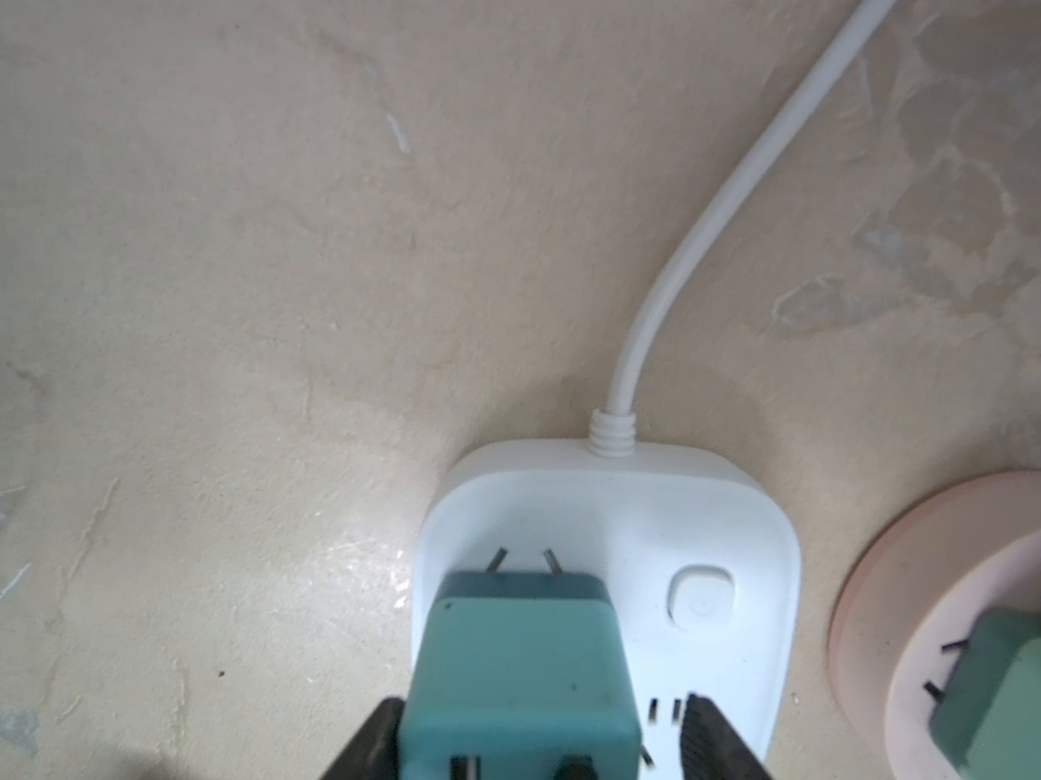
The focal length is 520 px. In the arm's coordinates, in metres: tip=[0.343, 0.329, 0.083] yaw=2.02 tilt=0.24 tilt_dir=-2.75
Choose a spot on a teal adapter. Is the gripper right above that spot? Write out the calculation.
Teal adapter: at (522, 702)
Spot straight below the gripper: (541, 737)
Offset right in the picture ≈ -0.003 m
Offset up in the picture ≈ 0.012 m
Picture right, in the arm's axes = (cos(yaw), sin(yaw)) = (cos(2.02), sin(2.02)) = (-0.434, 0.901)
Picture up, in the arm's axes = (-sin(yaw), cos(yaw)) = (-0.901, -0.434)
Move = offset right × picture right + offset up × picture up = -0.003 × (-0.434, 0.901) + 0.012 × (-0.901, -0.434) = (-0.010, -0.008) m
Goal = tip + move = (0.343, 0.329) + (-0.010, -0.008) = (0.333, 0.321) m
Distance to move = √((-0.010)² + (-0.008)²) = 0.013 m
Lined up (within 0.02 m)? 0.013 < 0.02, so yes
